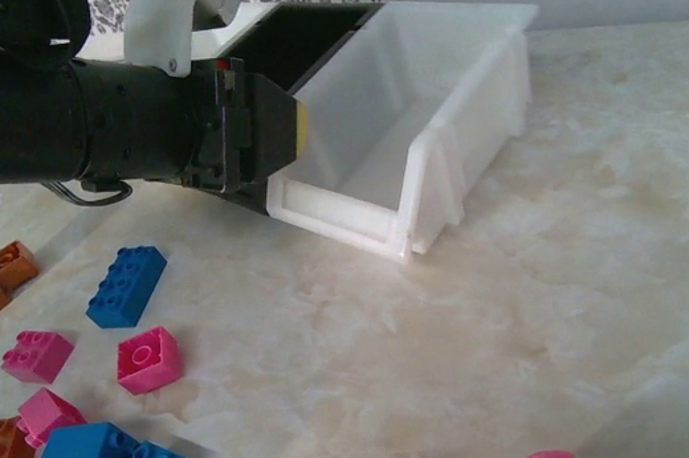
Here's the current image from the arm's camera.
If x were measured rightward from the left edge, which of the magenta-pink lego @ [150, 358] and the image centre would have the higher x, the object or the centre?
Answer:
the centre
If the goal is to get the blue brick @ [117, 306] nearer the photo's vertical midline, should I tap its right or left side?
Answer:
left
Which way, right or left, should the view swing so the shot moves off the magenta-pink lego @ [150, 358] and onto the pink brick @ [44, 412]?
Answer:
left
